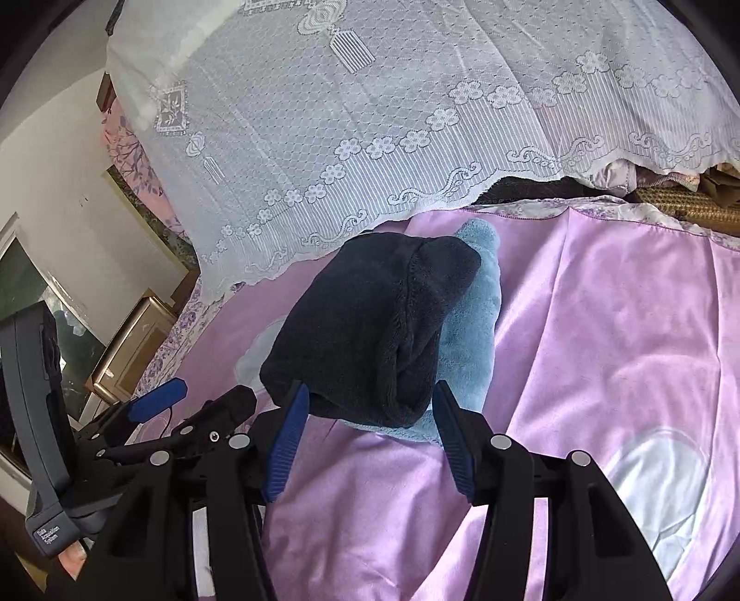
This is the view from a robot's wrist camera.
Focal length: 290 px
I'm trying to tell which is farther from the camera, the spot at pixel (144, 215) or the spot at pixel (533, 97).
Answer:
The spot at pixel (144, 215)
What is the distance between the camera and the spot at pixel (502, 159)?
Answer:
0.38 m
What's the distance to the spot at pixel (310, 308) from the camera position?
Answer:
0.29 m
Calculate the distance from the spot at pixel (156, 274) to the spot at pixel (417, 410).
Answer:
1.58 m
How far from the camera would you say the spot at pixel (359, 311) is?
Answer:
0.27 m
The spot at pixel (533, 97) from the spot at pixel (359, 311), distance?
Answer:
0.41 m
